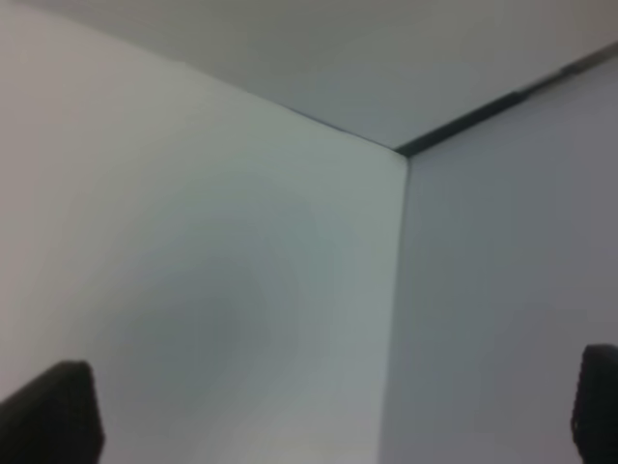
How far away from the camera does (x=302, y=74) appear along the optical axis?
0.556 m

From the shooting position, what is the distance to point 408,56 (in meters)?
0.514

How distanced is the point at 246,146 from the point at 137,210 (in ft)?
0.424

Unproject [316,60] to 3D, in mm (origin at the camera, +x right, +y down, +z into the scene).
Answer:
(5, -156, 534)

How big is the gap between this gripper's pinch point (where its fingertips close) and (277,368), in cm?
42.4

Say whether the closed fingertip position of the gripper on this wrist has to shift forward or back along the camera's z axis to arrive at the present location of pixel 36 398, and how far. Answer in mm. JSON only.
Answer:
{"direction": "back", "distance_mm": 21}

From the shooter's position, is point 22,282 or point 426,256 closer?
point 22,282

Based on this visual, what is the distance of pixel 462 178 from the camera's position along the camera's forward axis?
23.80 inches

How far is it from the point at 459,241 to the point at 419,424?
17.6 centimetres

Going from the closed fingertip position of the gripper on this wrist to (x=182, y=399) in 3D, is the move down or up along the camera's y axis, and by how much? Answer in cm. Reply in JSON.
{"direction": "down", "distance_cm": 10.6}

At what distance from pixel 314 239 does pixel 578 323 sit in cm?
25.4

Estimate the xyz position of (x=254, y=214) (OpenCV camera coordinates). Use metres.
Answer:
(-0.054, -0.018, 0.559)

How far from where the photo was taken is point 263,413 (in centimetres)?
51.5

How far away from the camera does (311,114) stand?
0.621 meters

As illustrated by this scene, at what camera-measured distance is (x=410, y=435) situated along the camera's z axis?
53.5cm

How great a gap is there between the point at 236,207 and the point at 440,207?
217 mm

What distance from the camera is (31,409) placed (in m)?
0.096

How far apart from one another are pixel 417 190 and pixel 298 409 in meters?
0.275

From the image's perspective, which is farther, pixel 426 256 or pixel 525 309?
pixel 426 256

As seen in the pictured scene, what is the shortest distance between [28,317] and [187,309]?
0.121 m

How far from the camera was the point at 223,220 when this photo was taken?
0.540 metres

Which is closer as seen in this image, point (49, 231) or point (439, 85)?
point (49, 231)

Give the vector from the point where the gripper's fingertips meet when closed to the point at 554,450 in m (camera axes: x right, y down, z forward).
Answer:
(0.168, 0.122, 0.295)

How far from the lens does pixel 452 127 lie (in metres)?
0.618

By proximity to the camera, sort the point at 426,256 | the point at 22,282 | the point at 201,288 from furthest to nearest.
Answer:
1. the point at 426,256
2. the point at 201,288
3. the point at 22,282

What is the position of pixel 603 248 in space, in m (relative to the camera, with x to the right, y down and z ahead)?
(0.216, 0.012, 0.438)

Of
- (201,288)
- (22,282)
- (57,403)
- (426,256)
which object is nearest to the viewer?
(57,403)
